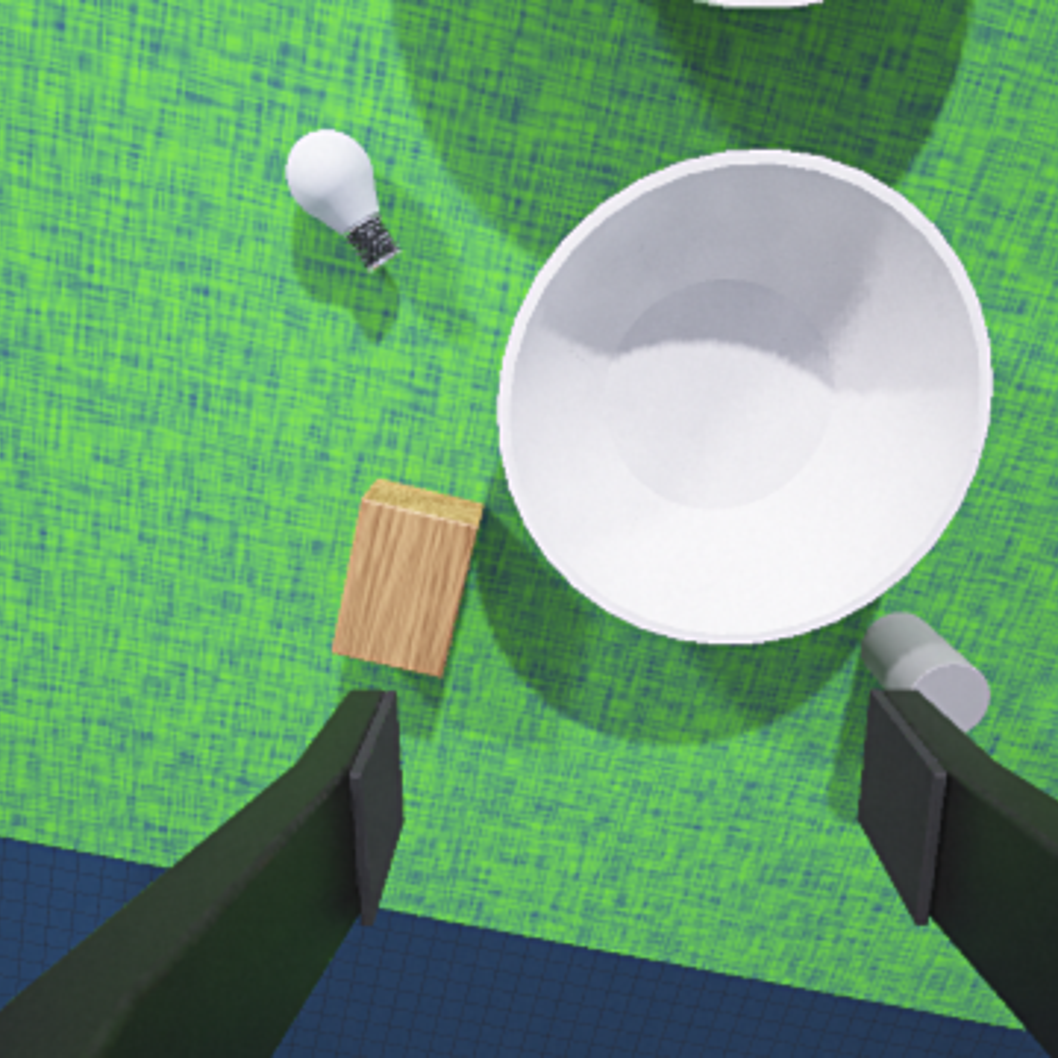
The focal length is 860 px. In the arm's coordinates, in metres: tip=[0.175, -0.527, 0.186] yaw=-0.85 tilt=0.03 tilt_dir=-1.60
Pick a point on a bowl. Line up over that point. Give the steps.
Bowl: pixel (745, 398)
Going straight down, the gripper lands at: (589, 526)
Error right in the picture ≈ 0.047 m
Error up in the picture ≈ 0.034 m
Picture right, in the arm's axes = (cos(yaw), sin(yaw)) = (cos(-0.85), sin(-0.85)) = (0.660, -0.751)
Picture up, in the arm's axes = (-sin(yaw), cos(yaw)) = (0.751, 0.660)
Move = error right * picture right + error up * picture up = 0.047 * (0.660, -0.751) + 0.034 * (0.751, 0.660) = (0.057, -0.013) m
Goal = tip + move = (0.175, -0.527) + (0.057, -0.013) = (0.232, -0.540) m
Length of the move = sqrt(0.057^2 + (-0.013)^2) = 0.058 m
Lined up already (within 0.02 m)? 0.058 >= 0.02, so no
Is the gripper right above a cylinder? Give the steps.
Cylinder: pixel (924, 665)
Going straight down, the gripper lands at: (589, 526)
Error right in the picture ≈ 0.096 m
Error up in the picture ≈ -0.039 m
Picture right, in the arm's axes = (cos(yaw), sin(yaw)) = (cos(-0.85), sin(-0.85)) = (0.660, -0.751)
Picture up, in the arm's axes = (-sin(yaw), cos(yaw)) = (0.751, 0.660)
Move = error right * picture right + error up * picture up = 0.096 * (0.660, -0.751) + (-0.039) * (0.751, 0.660) = (0.034, -0.098) m
Goal = tip + move = (0.175, -0.527) + (0.034, -0.098) = (0.209, -0.625) m
Length of the move = sqrt(0.034^2 + (-0.098)^2) = 0.104 m
Lined up (within 0.02 m)? 0.104 >= 0.02, so no
